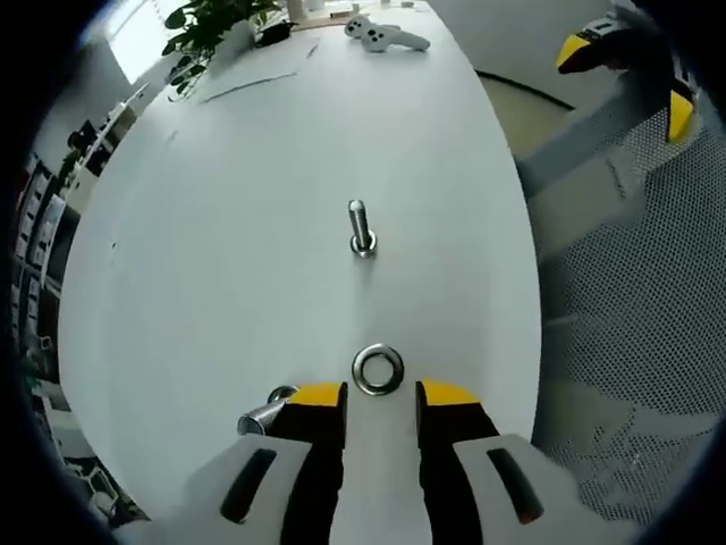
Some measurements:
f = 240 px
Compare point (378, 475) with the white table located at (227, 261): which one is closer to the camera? point (378, 475)
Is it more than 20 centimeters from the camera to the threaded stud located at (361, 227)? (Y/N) N.
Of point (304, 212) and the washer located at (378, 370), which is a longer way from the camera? point (304, 212)
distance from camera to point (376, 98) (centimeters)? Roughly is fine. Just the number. 25
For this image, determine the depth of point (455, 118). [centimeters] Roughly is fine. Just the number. 24
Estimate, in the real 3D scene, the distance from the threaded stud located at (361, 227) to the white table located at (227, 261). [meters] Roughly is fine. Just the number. 0.14
